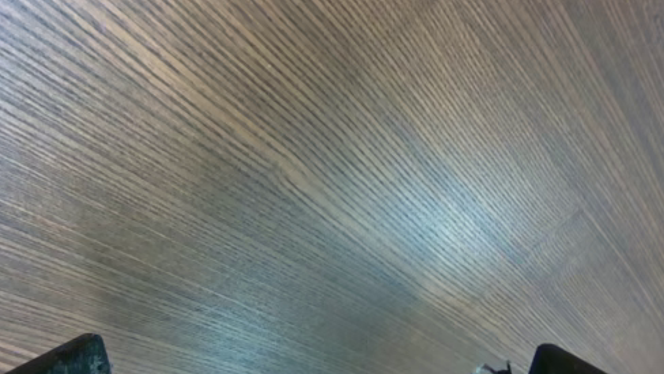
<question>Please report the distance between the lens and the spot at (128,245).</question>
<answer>about 17.2 centimeters</answer>
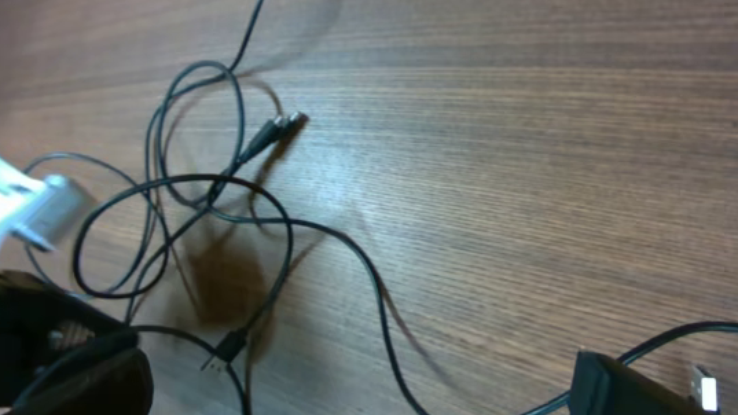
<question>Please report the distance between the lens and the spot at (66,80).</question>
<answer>about 45.7 centimeters</answer>
